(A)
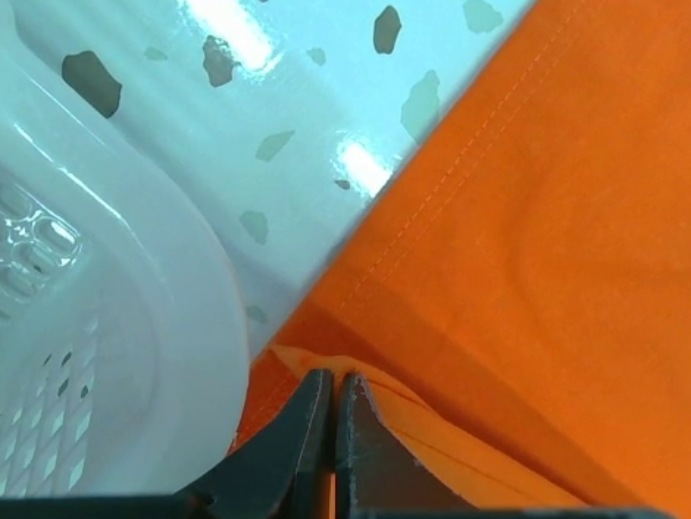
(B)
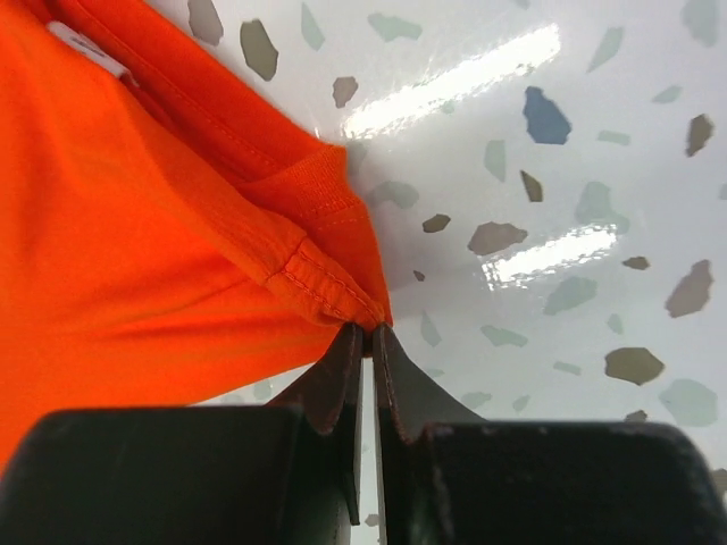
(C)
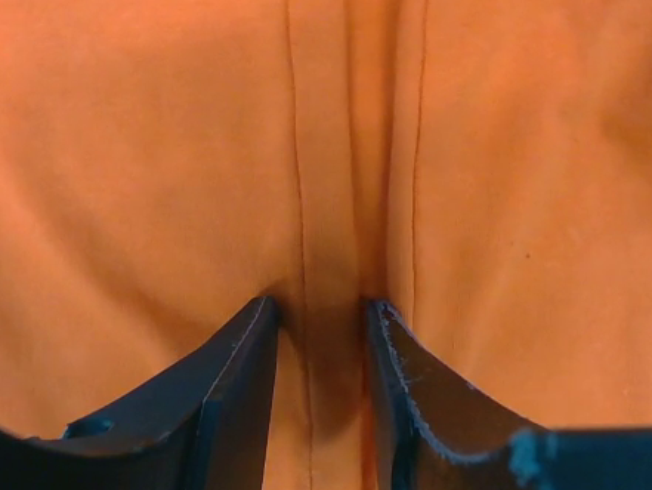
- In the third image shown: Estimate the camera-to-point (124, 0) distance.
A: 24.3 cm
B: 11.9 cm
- B: 11.9 cm
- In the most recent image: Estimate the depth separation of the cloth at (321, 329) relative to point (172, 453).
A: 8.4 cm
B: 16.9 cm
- A: 8.4 cm
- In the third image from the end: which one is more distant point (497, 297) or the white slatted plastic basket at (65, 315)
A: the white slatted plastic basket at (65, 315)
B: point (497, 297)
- B: point (497, 297)
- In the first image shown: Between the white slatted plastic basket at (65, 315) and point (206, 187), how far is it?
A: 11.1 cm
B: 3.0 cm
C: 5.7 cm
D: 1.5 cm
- C: 5.7 cm
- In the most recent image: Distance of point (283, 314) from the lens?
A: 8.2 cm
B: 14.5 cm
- B: 14.5 cm
